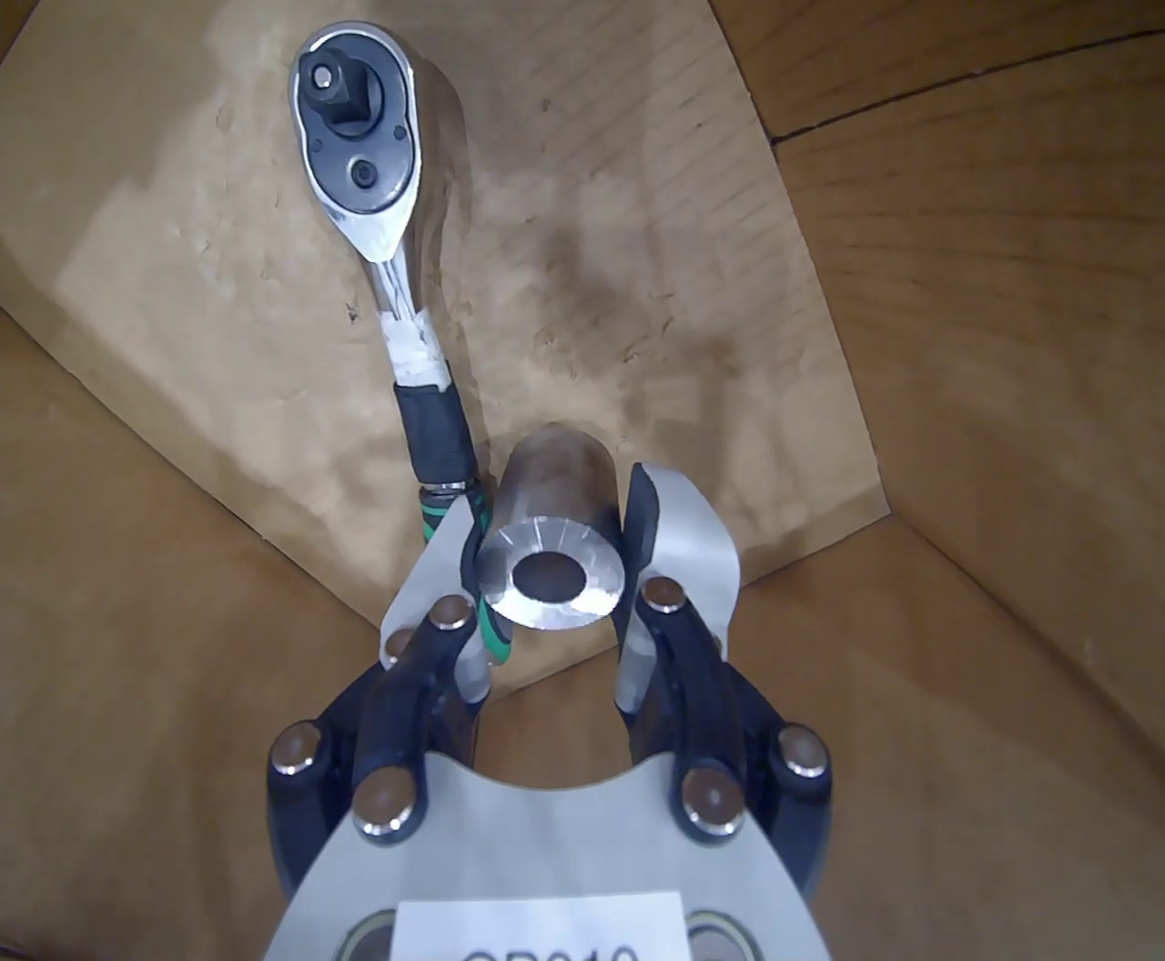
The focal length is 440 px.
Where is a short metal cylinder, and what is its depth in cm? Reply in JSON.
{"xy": [548, 559], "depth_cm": 10.5}
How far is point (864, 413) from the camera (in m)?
0.157
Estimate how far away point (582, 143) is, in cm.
11.2
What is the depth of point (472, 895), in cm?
5.1
